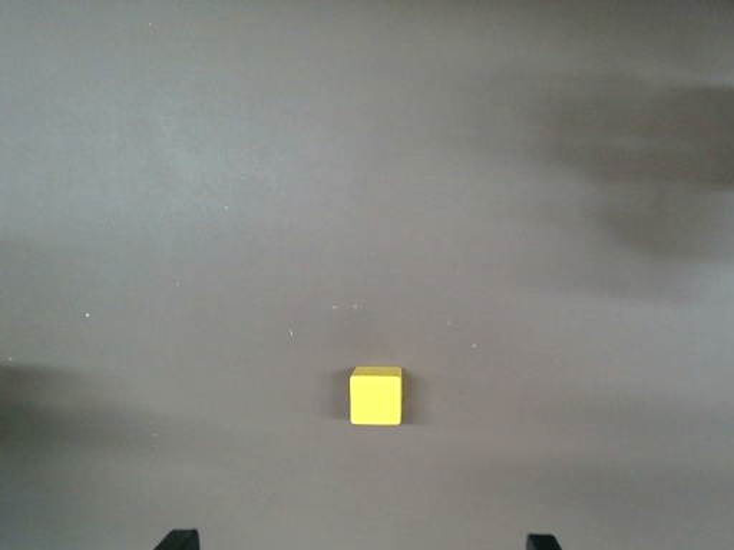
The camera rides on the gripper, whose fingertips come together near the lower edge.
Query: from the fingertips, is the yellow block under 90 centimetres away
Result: yes
